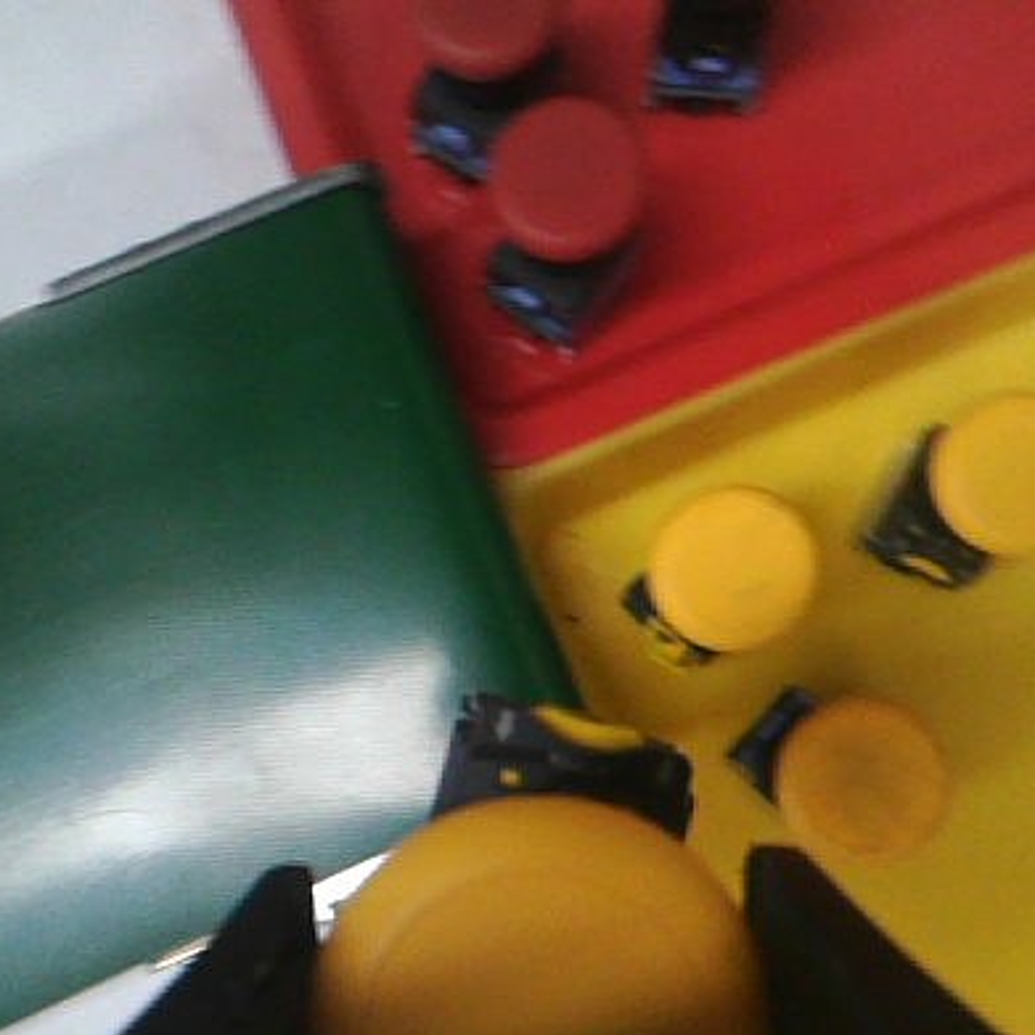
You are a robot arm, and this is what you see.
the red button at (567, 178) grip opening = 3 cm
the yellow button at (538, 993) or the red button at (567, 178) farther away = the red button
